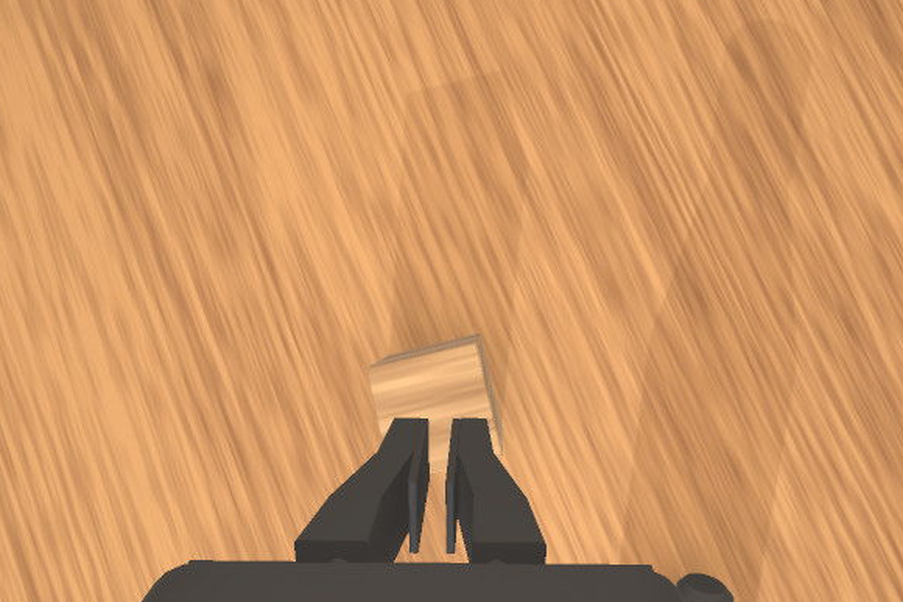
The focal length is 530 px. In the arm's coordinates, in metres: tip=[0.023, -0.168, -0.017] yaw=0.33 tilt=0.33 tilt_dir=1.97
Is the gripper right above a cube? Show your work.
Cube: at (436, 391)
Spot straight below the gripper: (450, 423)
Offset right in the image: about -0.006 m
Offset up in the image: about 0.013 m
Image right, in the arm's axes = (cos(yaw), sin(yaw)) = (cos(0.33), sin(0.33)) = (0.946, 0.324)
Image up, in the arm's axes = (-sin(yaw), cos(yaw)) = (-0.324, 0.946)
Move = offset right * image right + offset up * image up = -0.006 * (0.946, 0.324) + 0.013 * (-0.324, 0.946) = (-0.010, 0.010) m
New position = tip + move = (0.023, -0.168) + (-0.010, 0.010) = (0.013, -0.158) m
Length of the move = sqrt((-0.010)^2 + 0.010^2) = 0.014 m
Lined up (within 0.02 m)? 0.014 < 0.02, so yes
